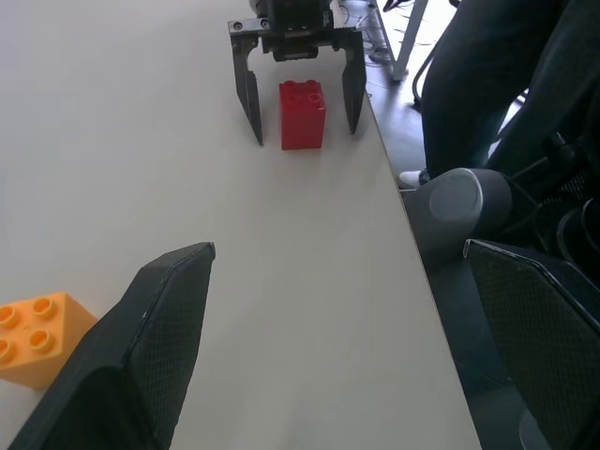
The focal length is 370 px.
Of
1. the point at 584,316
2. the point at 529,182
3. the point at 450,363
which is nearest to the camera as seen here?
the point at 584,316

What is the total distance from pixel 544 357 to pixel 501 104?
2.535ft

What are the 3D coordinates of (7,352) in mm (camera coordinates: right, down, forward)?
(-122, 52, 152)

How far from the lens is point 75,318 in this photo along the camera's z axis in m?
0.172

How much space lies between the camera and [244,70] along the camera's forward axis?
0.867 ft

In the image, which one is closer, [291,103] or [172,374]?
[172,374]

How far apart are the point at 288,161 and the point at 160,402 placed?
0.214 m

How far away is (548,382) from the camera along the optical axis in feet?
0.226

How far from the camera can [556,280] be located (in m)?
0.070

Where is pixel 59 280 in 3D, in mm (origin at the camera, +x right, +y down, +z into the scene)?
(-140, 31, 212)

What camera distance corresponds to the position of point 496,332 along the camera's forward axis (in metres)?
0.088

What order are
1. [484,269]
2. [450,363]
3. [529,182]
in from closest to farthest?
[484,269] → [450,363] → [529,182]

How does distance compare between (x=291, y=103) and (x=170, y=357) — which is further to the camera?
(x=291, y=103)

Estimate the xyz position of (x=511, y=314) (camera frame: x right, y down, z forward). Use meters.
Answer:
(0.047, 0.019, 0.081)

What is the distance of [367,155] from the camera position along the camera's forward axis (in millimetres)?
270

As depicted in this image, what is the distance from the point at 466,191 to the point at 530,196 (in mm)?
75

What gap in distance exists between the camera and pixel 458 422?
0.575ft

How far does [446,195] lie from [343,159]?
23.6 centimetres

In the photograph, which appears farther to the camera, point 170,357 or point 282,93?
point 282,93

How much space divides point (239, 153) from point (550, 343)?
9.04 inches

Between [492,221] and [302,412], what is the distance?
337 mm

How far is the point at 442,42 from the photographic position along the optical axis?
71.6 centimetres

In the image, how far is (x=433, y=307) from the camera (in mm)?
206
